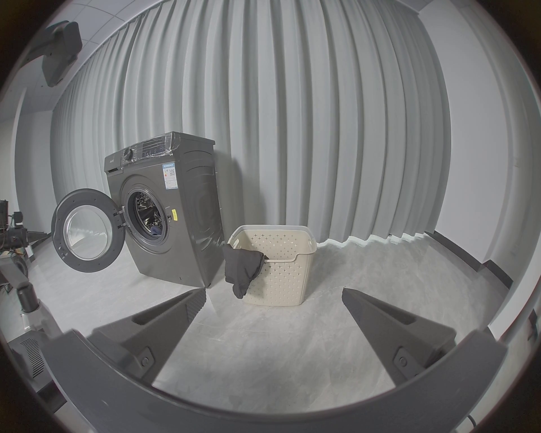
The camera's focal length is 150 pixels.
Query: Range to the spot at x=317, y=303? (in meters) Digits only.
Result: 0.683
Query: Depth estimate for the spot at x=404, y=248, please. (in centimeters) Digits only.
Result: 104.7
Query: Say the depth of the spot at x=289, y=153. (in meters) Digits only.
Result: 1.006
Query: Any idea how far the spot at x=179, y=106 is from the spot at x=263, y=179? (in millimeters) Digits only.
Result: 938
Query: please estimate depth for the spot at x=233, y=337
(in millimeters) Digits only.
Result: 521
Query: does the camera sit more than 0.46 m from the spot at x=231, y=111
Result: Yes.
